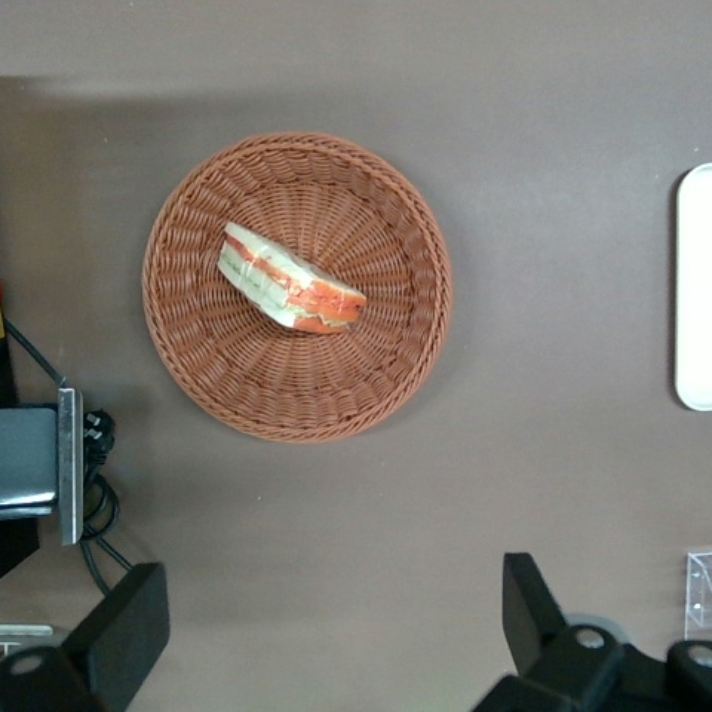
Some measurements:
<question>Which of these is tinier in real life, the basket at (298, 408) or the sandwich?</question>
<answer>the sandwich</answer>
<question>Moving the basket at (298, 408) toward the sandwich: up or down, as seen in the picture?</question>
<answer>up</answer>
